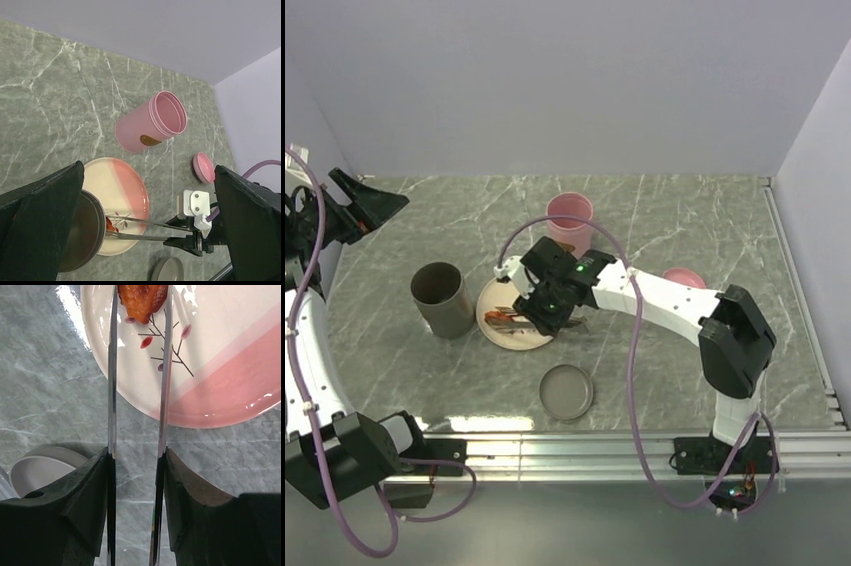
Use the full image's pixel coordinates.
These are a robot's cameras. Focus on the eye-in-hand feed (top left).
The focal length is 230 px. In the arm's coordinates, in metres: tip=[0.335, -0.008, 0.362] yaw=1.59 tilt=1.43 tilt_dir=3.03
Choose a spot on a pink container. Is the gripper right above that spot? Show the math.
Pink container: at (140, 123)
Spot straight below the gripper: (16, 227)
Gap right in the image: about 0.172 m
Gap up in the image: about 0.235 m
Image right, in the arm's axes = (cos(yaw), sin(yaw)) = (cos(1.59), sin(1.59)) = (-0.019, 1.000)
Image up, in the arm's axes = (-sin(yaw), cos(yaw)) = (-1.000, -0.019)
Move = gap right * image right + gap up * image up = 0.172 * (-0.019, 1.000) + 0.235 * (-1.000, -0.019) = (-0.238, 0.168) m
New position = tip + move = (0.335, -0.008) + (-0.238, 0.168) = (0.097, 0.160) m
Distance to move = sqrt((-0.238)^2 + 0.168^2) = 0.291 m
Lined up (within 0.02 m)? 0.291 >= 0.02, so no
